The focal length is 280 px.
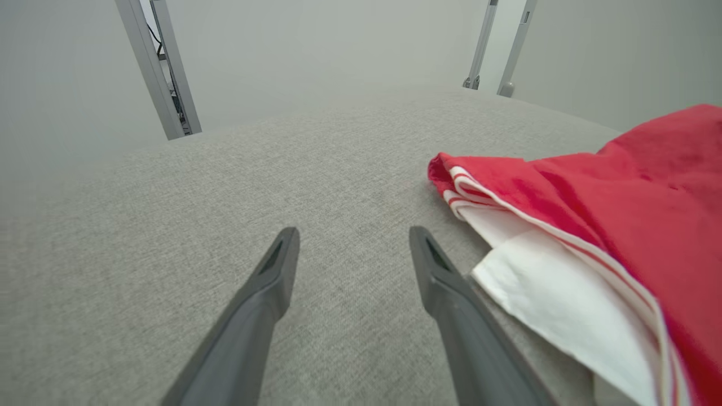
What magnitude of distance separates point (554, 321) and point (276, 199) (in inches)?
6.17

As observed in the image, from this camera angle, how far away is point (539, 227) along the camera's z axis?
14.0 centimetres

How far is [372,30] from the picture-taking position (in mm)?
689

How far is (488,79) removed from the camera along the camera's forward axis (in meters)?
1.080

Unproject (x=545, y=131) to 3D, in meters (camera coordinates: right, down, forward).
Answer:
(0.200, -0.090, 0.295)

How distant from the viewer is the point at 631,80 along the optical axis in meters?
0.732

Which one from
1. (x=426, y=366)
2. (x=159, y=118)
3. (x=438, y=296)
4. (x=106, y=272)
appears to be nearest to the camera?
(x=438, y=296)

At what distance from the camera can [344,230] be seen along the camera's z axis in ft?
0.509

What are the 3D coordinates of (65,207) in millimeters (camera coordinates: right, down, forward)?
(-190, -4, 169)

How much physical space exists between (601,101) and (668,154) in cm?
87.8

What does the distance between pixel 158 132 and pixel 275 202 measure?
478 mm

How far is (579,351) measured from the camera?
101mm

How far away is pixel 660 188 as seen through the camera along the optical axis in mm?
150

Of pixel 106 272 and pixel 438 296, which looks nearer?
pixel 438 296

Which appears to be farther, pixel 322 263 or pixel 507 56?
pixel 507 56

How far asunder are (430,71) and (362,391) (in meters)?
1.005

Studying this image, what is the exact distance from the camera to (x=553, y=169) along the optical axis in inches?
6.39

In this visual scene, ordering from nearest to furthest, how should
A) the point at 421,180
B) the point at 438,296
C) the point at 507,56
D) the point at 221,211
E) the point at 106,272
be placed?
1. the point at 438,296
2. the point at 106,272
3. the point at 221,211
4. the point at 421,180
5. the point at 507,56

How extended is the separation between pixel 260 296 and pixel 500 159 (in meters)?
0.159

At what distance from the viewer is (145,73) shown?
0.446 meters

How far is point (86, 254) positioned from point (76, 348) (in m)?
0.057

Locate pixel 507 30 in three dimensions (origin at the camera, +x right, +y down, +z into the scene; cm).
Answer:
(51.4, -64.3, 94.5)

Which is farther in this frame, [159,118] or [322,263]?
[159,118]
